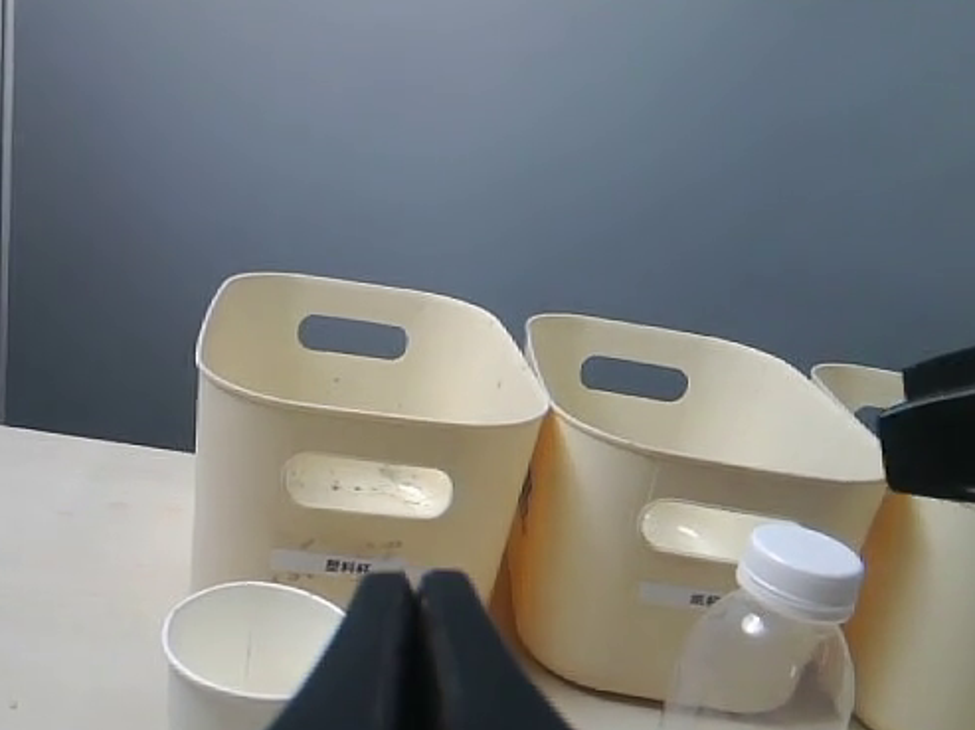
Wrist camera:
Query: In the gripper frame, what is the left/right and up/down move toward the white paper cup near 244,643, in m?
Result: To center the white paper cup near 244,643 on the tool axis, the gripper moves 0.06 meters to the left and 0.15 meters down.
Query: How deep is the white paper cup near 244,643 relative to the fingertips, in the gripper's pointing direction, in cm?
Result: Approximately 22 centimeters.
